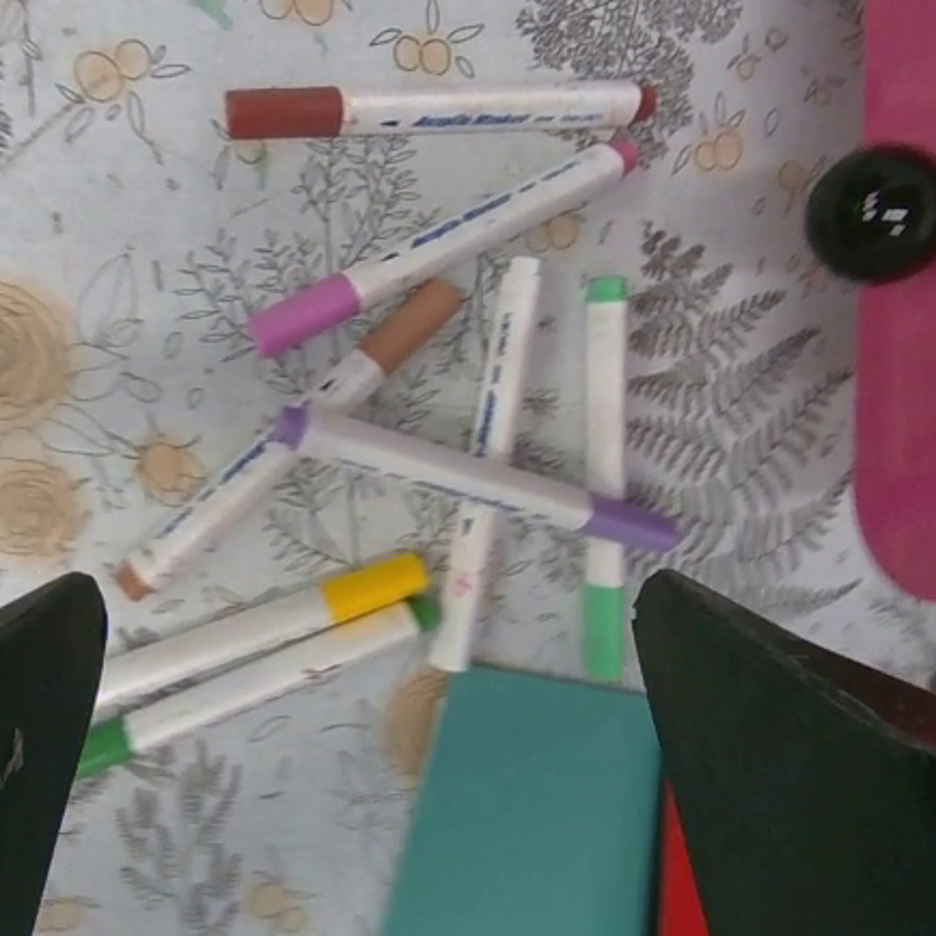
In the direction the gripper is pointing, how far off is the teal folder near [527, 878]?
about 11 mm
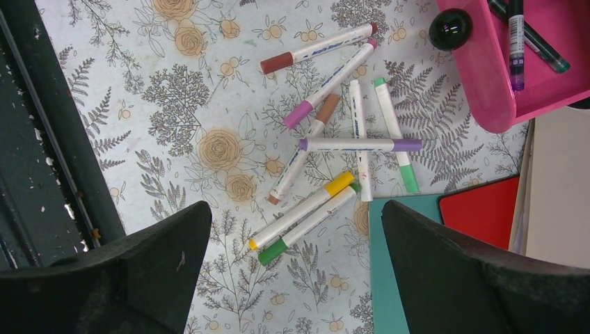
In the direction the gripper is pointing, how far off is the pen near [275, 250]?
about 46 mm
